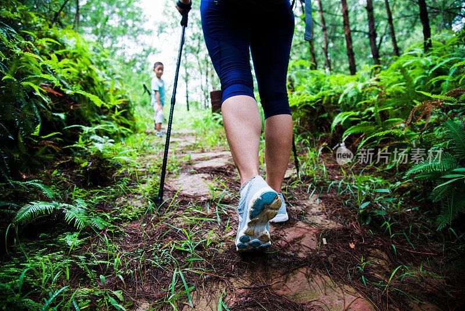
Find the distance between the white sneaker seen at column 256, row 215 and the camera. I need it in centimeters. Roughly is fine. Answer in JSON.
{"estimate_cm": 74}
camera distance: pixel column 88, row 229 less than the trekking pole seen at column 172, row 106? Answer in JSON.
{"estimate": true}
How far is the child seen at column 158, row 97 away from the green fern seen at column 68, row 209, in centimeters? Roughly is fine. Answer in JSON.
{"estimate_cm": 274}
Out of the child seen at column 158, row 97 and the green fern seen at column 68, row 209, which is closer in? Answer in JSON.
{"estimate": "green fern"}
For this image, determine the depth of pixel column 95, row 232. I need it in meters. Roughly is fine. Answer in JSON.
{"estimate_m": 0.97}
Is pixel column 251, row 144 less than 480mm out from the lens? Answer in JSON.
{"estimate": false}
